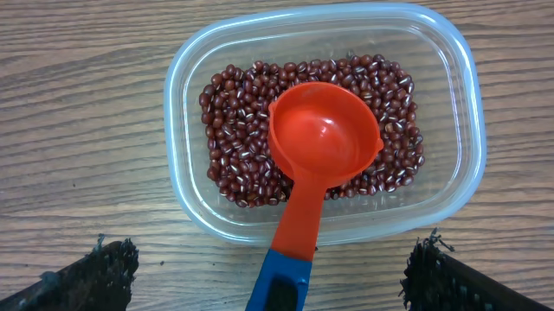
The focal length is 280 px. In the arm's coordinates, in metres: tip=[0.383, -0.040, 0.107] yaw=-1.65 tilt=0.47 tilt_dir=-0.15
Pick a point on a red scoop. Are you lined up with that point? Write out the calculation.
Red scoop: pixel (325, 142)
Going straight down, the gripper lands at: (271, 232)
Offset right in the image ≈ 0.033 m
Offset up in the image ≈ 0.046 m
Image right, in the arm's axes = (cos(yaw), sin(yaw)) = (cos(-1.65), sin(-1.65)) = (-0.079, -0.997)
Image up, in the arm's axes = (-sin(yaw), cos(yaw)) = (0.997, -0.079)
Move = offset right × image right + offset up × image up = 0.033 × (-0.079, -0.997) + 0.046 × (0.997, -0.079) = (0.043, -0.037) m
New position = tip + move = (0.383, -0.040) + (0.043, -0.037) = (0.426, -0.077) m
Length of the move = √(0.043² + (-0.037)²) = 0.057 m
Lined up (within 0.02 m)? 0.057 ≥ 0.02, so no
